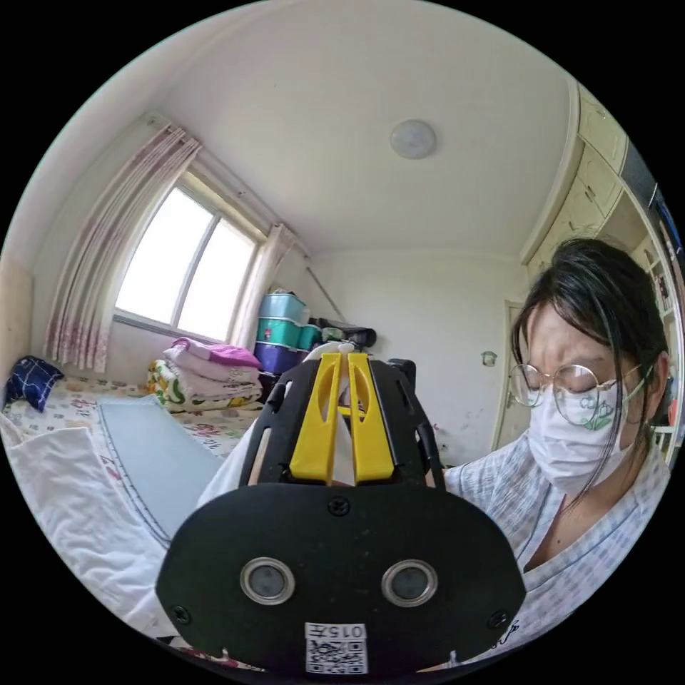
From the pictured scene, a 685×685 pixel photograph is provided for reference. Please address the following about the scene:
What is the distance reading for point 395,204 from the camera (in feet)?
7.205

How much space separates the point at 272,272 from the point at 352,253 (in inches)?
60.56

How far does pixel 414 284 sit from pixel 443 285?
1.479 ft

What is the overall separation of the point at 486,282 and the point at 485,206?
3.879 ft

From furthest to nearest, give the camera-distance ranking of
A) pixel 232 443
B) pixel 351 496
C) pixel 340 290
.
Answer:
1. pixel 340 290
2. pixel 232 443
3. pixel 351 496

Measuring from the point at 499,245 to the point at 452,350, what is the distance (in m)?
1.828

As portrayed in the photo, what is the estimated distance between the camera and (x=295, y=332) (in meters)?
2.678

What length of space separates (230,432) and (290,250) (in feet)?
10.073

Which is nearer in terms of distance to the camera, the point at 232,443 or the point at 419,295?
the point at 232,443

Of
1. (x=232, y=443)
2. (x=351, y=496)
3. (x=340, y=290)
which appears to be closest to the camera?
(x=351, y=496)

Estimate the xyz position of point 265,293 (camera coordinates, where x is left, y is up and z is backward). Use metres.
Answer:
(1.135, 0.802, -2.721)

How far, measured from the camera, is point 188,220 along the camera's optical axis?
5.588ft

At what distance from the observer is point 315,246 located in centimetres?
349.1

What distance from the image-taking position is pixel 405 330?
2.907 meters

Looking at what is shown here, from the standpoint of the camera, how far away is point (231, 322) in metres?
2.583

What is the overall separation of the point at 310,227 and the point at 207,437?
324.0 centimetres

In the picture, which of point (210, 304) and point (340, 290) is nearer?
point (210, 304)

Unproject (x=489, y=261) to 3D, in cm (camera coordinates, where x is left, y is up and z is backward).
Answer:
(-232.5, 140.2, -254.6)

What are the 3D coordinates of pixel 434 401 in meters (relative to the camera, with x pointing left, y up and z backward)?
(-1.266, -0.734, -2.610)

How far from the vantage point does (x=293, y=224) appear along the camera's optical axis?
291.7cm

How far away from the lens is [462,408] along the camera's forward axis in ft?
8.041

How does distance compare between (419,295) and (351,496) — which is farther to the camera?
(419,295)

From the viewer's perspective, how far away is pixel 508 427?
2127 millimetres
